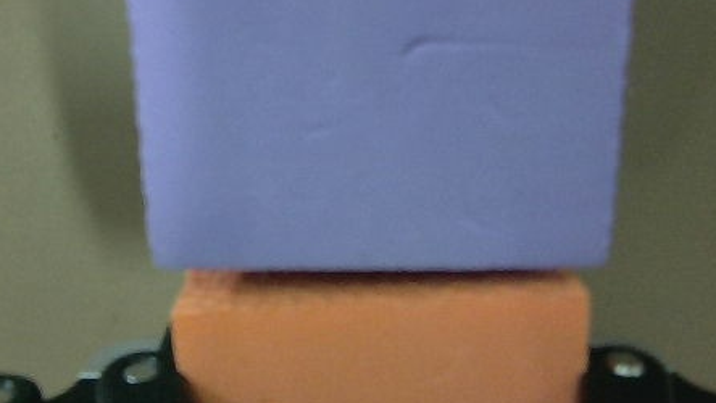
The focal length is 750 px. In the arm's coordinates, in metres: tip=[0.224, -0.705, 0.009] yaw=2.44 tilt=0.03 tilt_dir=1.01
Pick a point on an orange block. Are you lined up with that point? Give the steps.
Orange block: at (381, 374)
Going straight down, the gripper lands at: (362, 294)
Gap right in the image ≈ -0.001 m
Gap up in the image ≈ 0.016 m, ignoring height (the point only appears below the landing spot because of the viewpoint)
Image right, in the arm's axes = (cos(yaw), sin(yaw)) = (cos(2.44), sin(2.44)) = (-0.764, 0.645)
Image up, in the arm's axes = (-sin(yaw), cos(yaw)) = (-0.645, -0.764)
Move = gap right × image right + gap up × image up = -0.001 × (-0.764, 0.645) + 0.016 × (-0.645, -0.764) = (-0.010, -0.013) m
Target = tip + move = (0.224, -0.705) + (-0.010, -0.013) = (0.214, -0.718) m
Distance to move = √((-0.010)² + (-0.013)²) = 0.016 m
Lined up (within 0.02 m)? 0.016 < 0.02, so yes
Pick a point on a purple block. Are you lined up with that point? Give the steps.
Purple block: at (378, 26)
Going straight down, the gripper lands at: (362, 294)
Gap right in the image ≈ -0.001 m
Gap up in the image ≈ 0.063 m
Image right, in the arm's axes = (cos(yaw), sin(yaw)) = (cos(2.44), sin(2.44)) = (-0.764, 0.645)
Image up, in the arm's axes = (-sin(yaw), cos(yaw)) = (-0.645, -0.764)
Move = gap right × image right + gap up × image up = -0.001 × (-0.764, 0.645) + 0.063 × (-0.645, -0.764) = (-0.040, -0.049) m
Target = tip + move = (0.224, -0.705) + (-0.040, -0.049) = (0.184, -0.754) m
Distance to move = √((-0.040)² + (-0.049)²) = 0.063 m
Lined up (within 0.02 m)? 0.063 ≥ 0.02, so no
